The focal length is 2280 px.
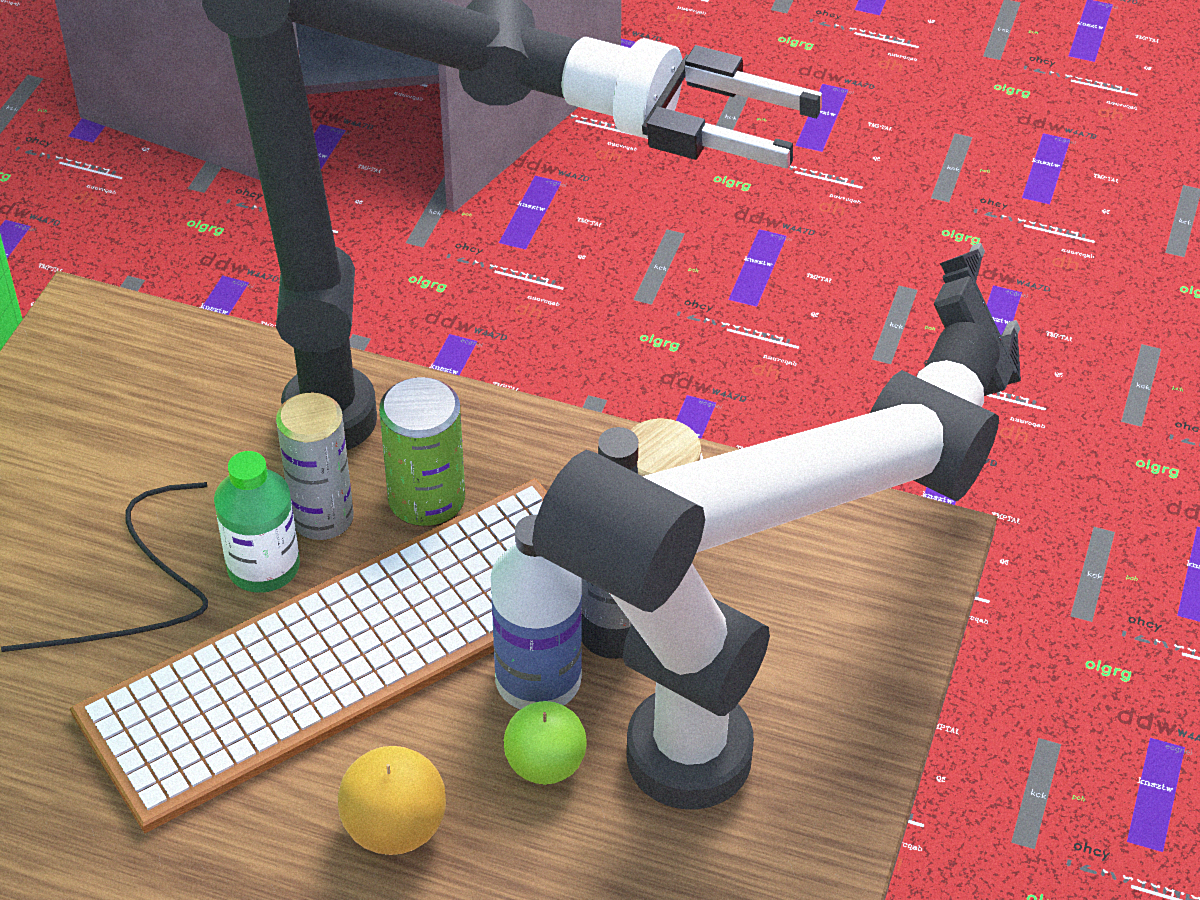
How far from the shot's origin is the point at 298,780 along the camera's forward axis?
1765 mm

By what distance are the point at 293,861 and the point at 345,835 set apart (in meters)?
0.044

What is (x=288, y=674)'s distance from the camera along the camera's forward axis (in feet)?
5.939

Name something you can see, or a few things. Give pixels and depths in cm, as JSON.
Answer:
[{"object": "bottle", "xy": [535, 624], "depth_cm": 172.1}]

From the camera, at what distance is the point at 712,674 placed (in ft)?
5.333

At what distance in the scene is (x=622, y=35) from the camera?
12.057 ft

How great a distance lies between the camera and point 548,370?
10.459 ft

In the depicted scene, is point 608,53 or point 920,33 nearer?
point 608,53

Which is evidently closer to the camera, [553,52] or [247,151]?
[553,52]

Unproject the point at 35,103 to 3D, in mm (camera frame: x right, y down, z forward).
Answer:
(-880, -540, 3554)

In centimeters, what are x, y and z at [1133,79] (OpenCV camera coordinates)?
(84.5, -58.7, 361.2)

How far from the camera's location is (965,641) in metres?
2.885

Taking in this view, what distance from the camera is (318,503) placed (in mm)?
1880

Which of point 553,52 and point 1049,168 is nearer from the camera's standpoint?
point 553,52

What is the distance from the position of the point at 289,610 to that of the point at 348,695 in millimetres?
99

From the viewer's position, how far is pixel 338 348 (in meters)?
1.916

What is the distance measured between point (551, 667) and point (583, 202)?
1735mm

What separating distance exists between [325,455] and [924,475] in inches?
18.95
